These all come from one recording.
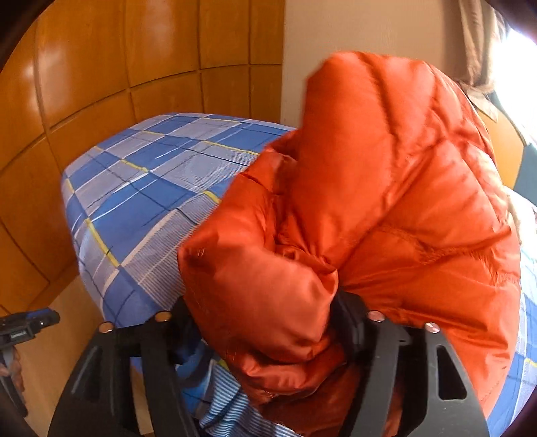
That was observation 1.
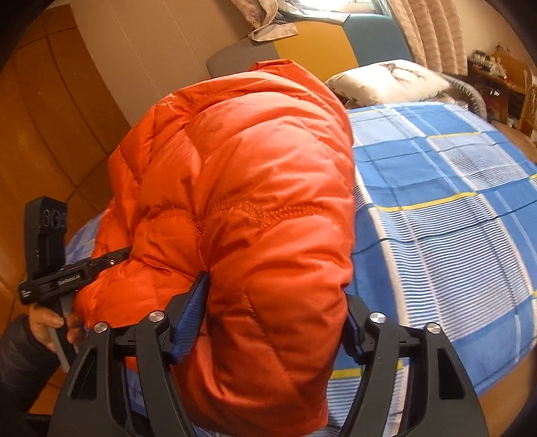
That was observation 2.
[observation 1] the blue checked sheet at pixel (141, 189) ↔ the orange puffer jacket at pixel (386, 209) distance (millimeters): 384
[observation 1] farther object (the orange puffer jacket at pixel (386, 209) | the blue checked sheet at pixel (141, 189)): blue checked sheet
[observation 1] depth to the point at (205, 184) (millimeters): 336
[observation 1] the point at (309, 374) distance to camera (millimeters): 71
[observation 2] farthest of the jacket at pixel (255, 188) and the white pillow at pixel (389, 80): white pillow
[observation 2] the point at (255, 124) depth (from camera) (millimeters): 124
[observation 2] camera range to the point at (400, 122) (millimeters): 312
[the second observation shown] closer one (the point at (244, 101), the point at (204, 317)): point at (204, 317)
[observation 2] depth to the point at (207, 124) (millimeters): 131
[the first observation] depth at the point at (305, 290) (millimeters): 75
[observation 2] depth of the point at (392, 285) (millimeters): 147
